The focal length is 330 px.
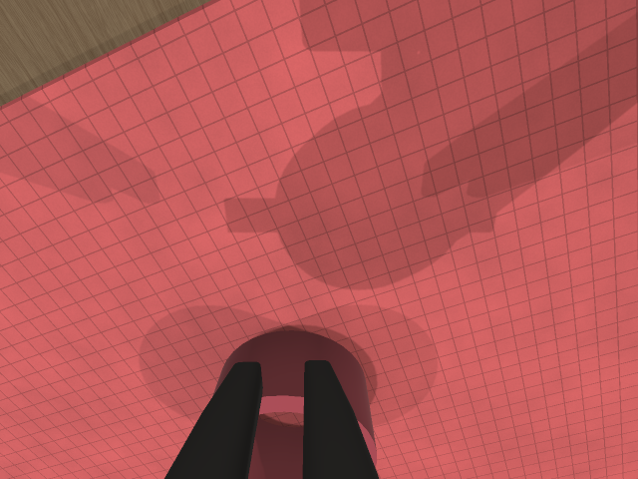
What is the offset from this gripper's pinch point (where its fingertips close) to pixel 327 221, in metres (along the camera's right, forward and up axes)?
(0.016, 0.067, 0.054)

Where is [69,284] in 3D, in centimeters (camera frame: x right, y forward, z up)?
(-14.4, 19.2, -2.6)

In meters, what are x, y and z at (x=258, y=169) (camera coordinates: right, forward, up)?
(-0.030, 0.164, 0.035)

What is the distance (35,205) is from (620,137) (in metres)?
0.292

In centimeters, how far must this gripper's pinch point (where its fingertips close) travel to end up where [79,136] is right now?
14.8

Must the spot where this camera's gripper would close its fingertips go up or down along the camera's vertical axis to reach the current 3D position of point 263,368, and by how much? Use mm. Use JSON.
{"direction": "down", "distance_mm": 25}

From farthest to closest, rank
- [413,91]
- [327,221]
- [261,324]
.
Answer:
[261,324] > [327,221] > [413,91]

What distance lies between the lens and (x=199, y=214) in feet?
0.571

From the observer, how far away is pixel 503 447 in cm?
24.8

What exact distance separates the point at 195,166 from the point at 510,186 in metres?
0.158

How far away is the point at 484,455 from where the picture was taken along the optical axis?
25.1cm

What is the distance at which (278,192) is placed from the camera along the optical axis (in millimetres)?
169

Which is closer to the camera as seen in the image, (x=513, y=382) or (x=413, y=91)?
(x=413, y=91)

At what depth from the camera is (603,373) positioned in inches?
8.56

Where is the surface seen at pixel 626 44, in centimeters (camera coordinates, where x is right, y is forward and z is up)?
(13.1, 14.2, 8.3)

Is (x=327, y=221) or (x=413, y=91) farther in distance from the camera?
(x=327, y=221)

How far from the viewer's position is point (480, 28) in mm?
140

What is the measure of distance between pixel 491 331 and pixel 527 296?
1.17 inches

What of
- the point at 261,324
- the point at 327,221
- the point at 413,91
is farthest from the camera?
the point at 261,324

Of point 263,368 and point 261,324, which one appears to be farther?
point 261,324

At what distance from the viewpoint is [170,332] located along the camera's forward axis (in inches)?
8.11

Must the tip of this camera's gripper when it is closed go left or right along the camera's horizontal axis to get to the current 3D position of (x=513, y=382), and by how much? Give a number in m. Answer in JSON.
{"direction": "right", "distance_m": 0.141}

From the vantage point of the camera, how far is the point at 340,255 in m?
0.184

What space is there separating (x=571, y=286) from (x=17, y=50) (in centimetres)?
98.4

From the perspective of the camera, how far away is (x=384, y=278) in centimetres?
18.9

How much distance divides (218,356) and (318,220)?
4.47 inches

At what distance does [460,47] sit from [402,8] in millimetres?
30
